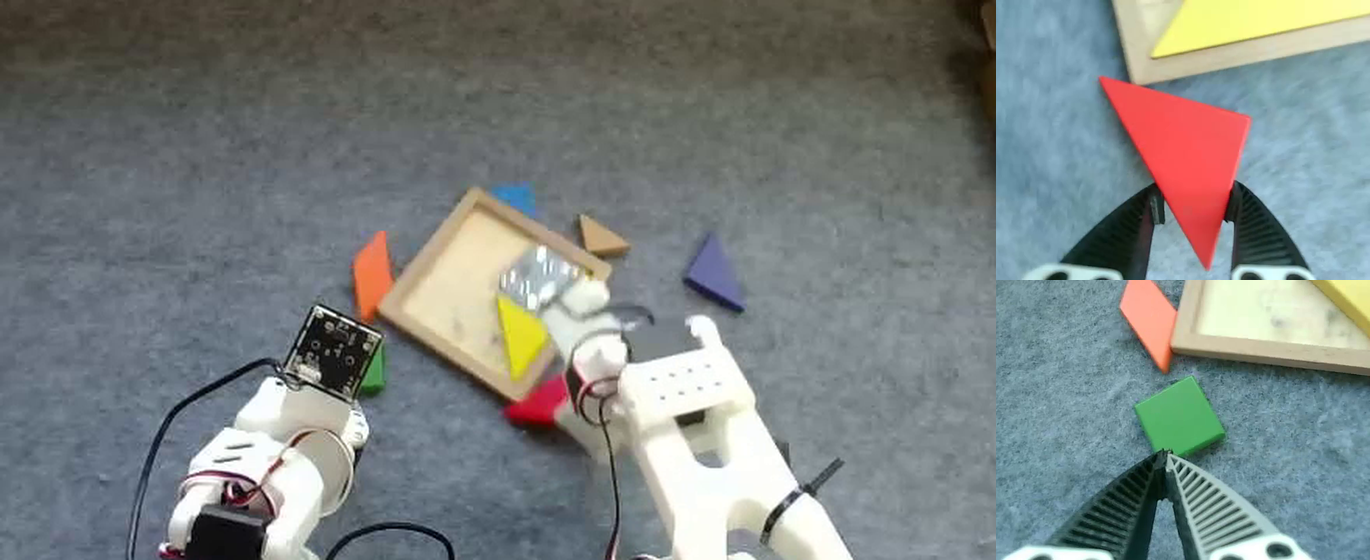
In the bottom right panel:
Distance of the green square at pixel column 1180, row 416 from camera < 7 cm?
No.

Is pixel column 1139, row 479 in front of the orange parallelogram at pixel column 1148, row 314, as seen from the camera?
Yes.

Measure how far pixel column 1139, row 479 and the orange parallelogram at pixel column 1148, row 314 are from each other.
10.0 cm.

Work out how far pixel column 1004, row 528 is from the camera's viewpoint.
16.2 cm.

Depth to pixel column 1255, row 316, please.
16.8 cm.

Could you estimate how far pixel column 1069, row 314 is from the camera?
19.0 cm.

